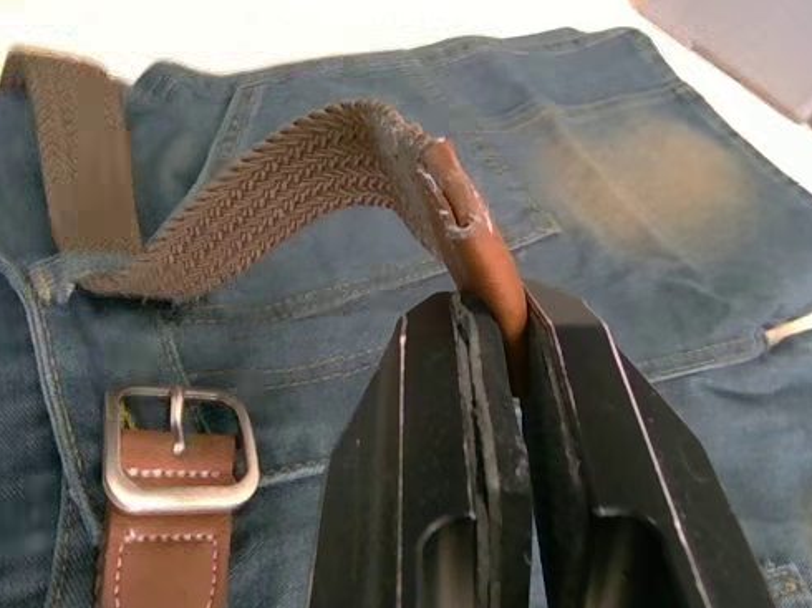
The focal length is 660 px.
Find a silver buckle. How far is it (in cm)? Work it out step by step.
Location: (138, 499)
Edge pixels: (105, 450), (256, 450)
Apparent span = 256 - 105 = 151 px
True span: about 4.4 cm
Depth = focal length * true span / apparent span = 660 * 4.4 / 151 = 19.2 cm
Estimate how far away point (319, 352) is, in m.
0.259
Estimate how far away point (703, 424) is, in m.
0.292
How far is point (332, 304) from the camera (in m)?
0.280
